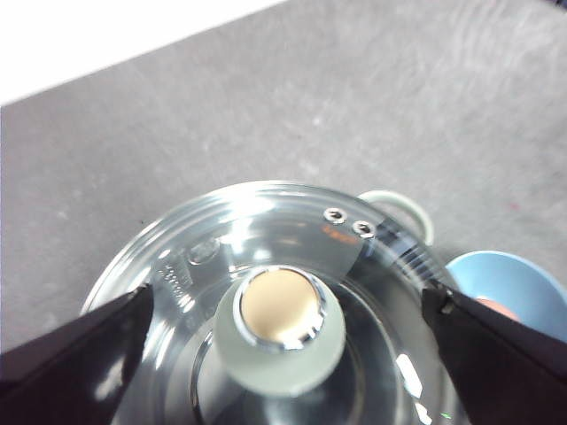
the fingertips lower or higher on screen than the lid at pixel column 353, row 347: Higher.
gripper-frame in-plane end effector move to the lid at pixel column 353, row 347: 5.2cm right, then 15.0cm down.
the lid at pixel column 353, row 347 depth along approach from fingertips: 15.9cm.
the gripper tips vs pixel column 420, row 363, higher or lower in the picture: Higher.
